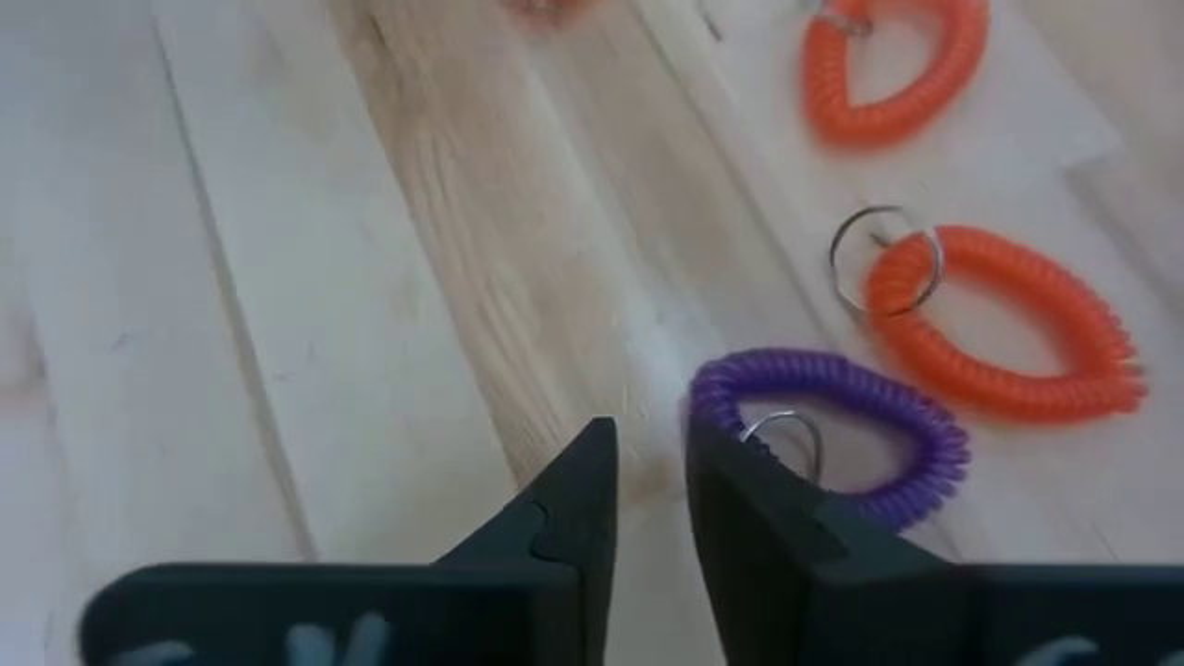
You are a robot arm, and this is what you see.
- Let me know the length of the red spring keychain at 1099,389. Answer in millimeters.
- 63 millimeters
